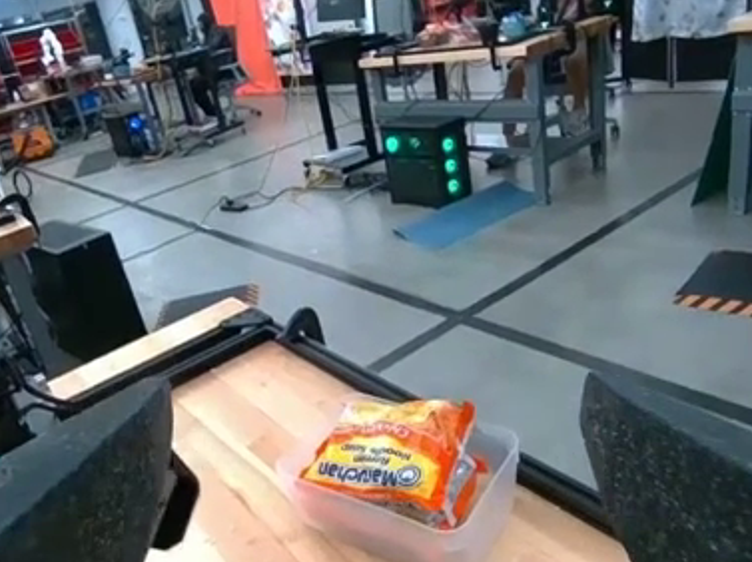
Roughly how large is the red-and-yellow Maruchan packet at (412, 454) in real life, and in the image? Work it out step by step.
Actual size ~ 11.8 cm
Edges: (326, 438), (460, 463)
Size in pixels = sqrt((460 - 326)**2 + (463 - 438)**2) = 136 px
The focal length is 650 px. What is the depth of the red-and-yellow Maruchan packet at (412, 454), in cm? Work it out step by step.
Depth = focal length * actual size / size in pixels = 650 * 11.8 / 136 = 56.4 cm
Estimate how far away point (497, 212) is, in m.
3.67
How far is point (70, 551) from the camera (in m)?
0.07
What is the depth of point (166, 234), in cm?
455.6
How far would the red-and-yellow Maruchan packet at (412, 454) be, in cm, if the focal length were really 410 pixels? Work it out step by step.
Depth = focal length * actual size / size in pixels = 410 * 11.8 / 136 = 35.6 cm
